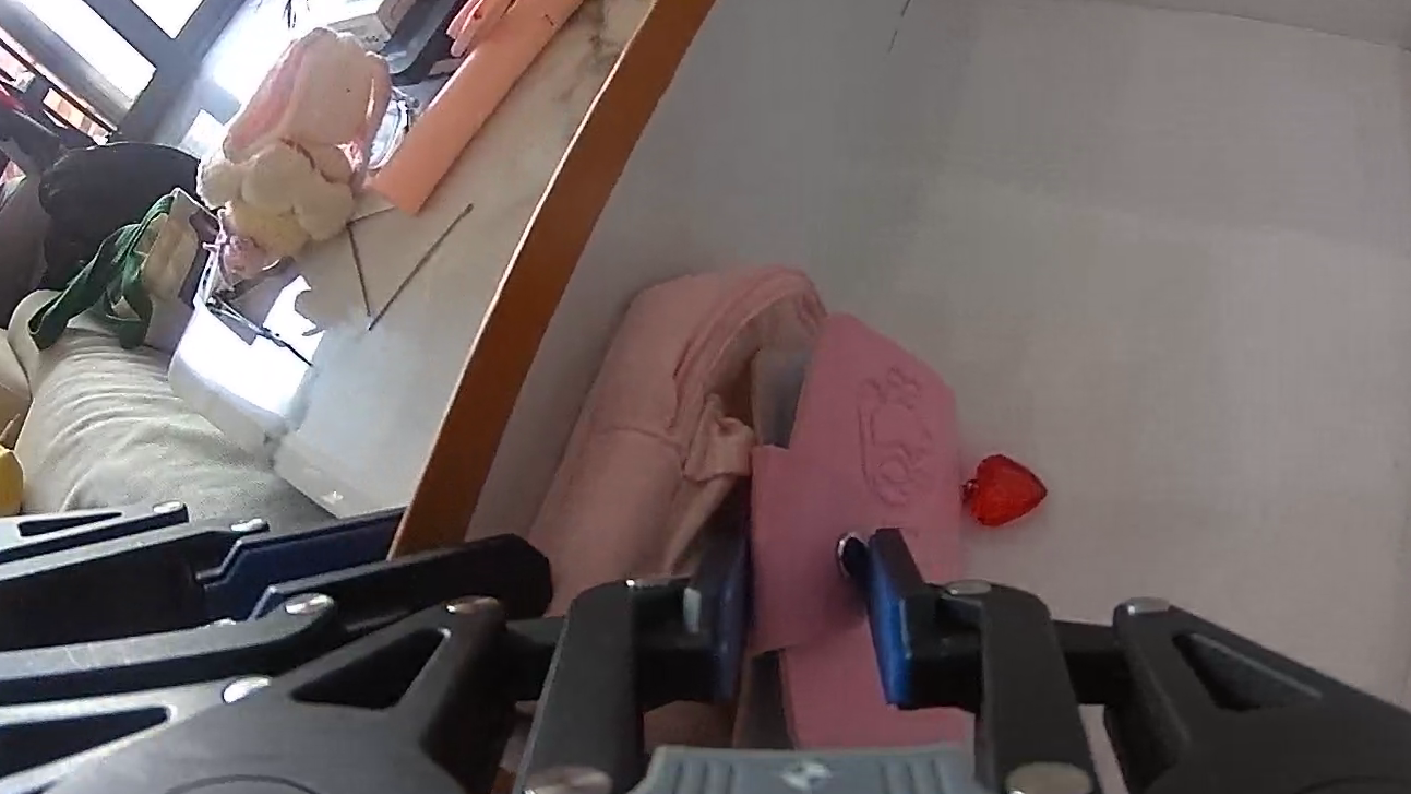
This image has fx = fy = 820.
If this photo were rotated 90 degrees counterclockwise, would the pink pouch at (649,429) be below or above the red heart charm at (1002,492)? Format: JSON
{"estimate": "below"}
Poking the red heart charm at (1002,492) so it drifts away from the pink pouch at (649,429): right or left side, as the camera sees it? Format: JSON
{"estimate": "left"}
